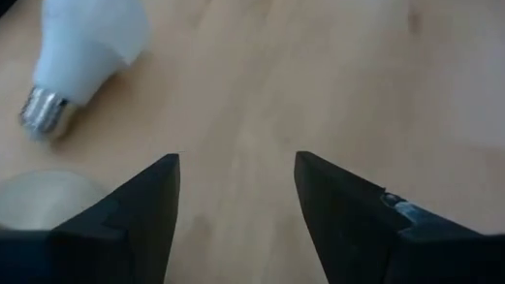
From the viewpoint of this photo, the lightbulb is 15.8 cm away.
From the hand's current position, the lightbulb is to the left.
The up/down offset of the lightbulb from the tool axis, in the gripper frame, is 4.4 cm up.
